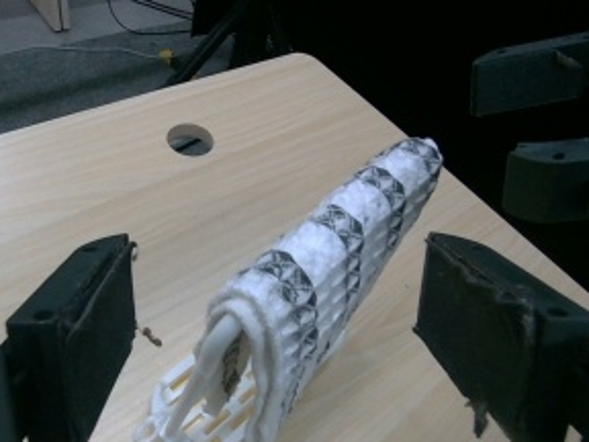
Q1. Which one is closer to the lens, the cloth at (332, 269) or point (258, 52), in this image?
A1. cloth at (332, 269)

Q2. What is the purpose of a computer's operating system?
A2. An operating system manages a computer's hardware and allows other programs to run on it.

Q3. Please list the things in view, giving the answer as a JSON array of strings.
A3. ["patterned cloth", "white rack", "wooden table", "round hole in the tabletop", "black gripper fingers", "cables", "carpeted floor"]

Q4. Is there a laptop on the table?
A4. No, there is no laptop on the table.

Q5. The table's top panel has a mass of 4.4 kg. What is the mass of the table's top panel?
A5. It is 4.4 kg.

Q6. Give the 3D distance separating the cloth at (332, 269) and point (399, 365). Answer in centimetres. Leave out the unit.
A6. 24.0

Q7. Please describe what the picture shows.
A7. A white cloth with dark patterned bands hangs over a white rack on a light wooden table, with black gripper fingers on either side.

